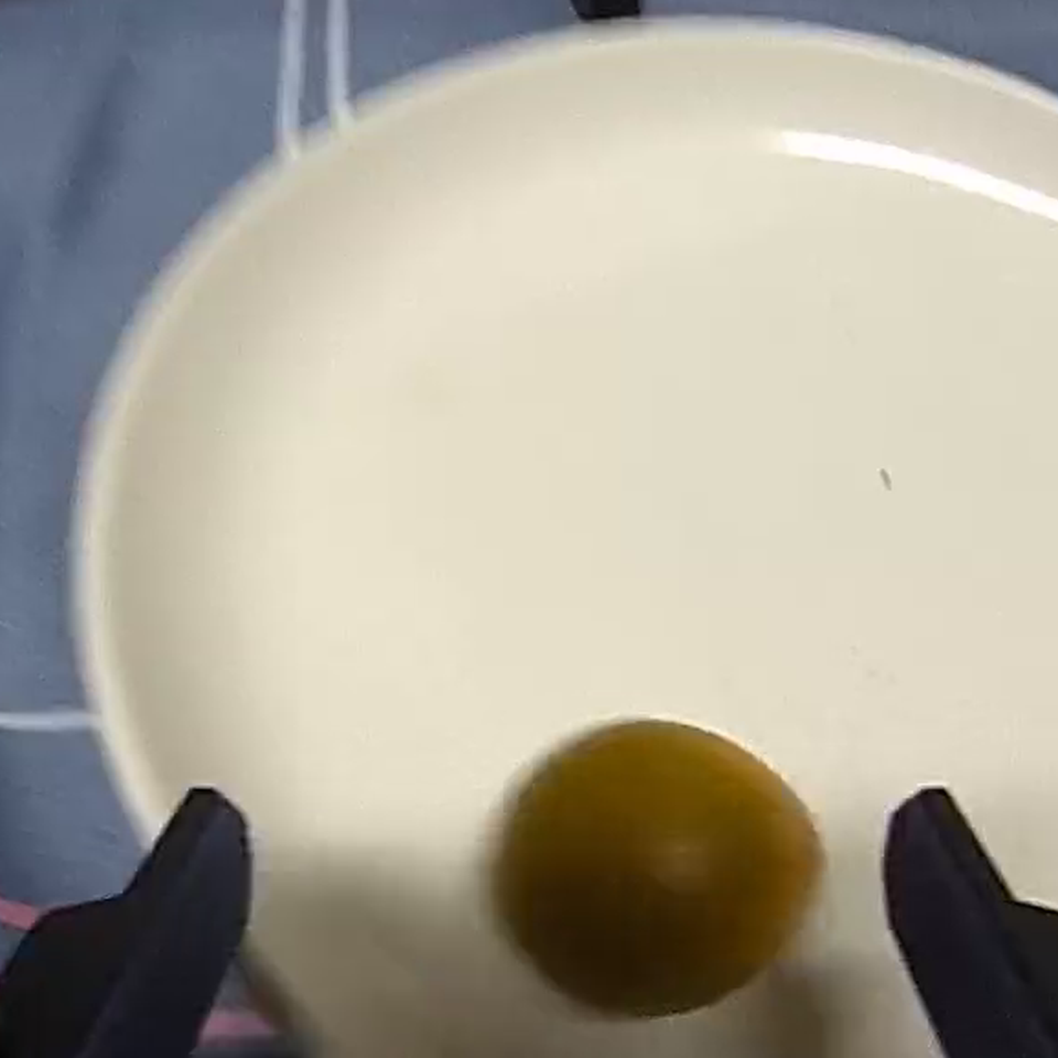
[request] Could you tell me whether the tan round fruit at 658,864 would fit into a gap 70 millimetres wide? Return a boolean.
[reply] True
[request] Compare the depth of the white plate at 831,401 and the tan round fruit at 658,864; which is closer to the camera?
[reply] The tan round fruit
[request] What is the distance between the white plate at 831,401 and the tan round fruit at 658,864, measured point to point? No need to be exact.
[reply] About 12 centimetres
